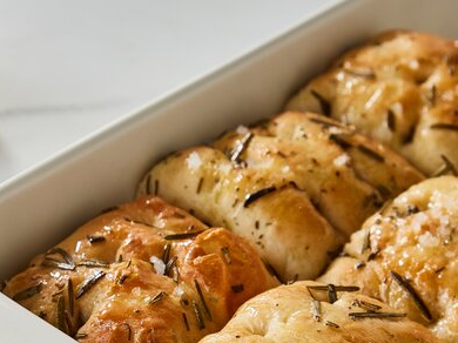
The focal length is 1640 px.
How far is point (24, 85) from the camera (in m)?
0.621
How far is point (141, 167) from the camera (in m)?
0.498
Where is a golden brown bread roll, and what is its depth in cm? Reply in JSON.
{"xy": [285, 186], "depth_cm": 47.7}
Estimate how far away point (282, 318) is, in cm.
42.5
